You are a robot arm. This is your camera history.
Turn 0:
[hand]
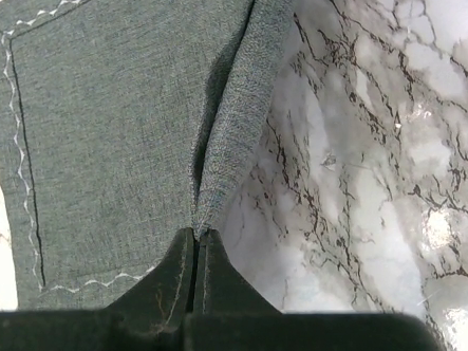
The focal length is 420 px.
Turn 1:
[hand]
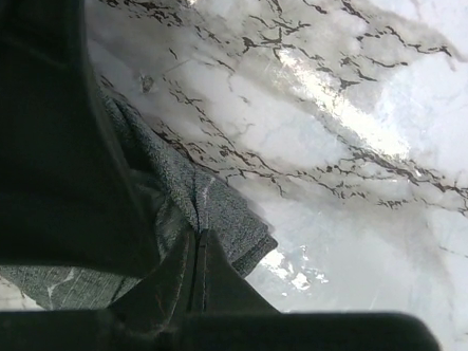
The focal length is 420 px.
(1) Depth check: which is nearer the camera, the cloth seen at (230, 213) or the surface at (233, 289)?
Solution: In the comparison between the cloth seen at (230, 213) and the surface at (233, 289), the closer to the camera is the surface at (233, 289).
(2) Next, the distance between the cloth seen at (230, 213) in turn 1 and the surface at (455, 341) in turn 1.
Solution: From the cloth seen at (230, 213) in turn 1 to the surface at (455, 341) in turn 1 it is 0.131 m.
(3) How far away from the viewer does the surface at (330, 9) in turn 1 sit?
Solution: Looking through the camera, the surface at (330, 9) in turn 1 is about 0.160 m away.
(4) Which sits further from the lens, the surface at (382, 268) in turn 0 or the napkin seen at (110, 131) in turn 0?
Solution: Of the pair the napkin seen at (110, 131) in turn 0 and the surface at (382, 268) in turn 0, the one farther out is the napkin seen at (110, 131) in turn 0.
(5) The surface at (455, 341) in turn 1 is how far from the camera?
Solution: The range from the camera to the surface at (455, 341) in turn 1 is 0.202 m.
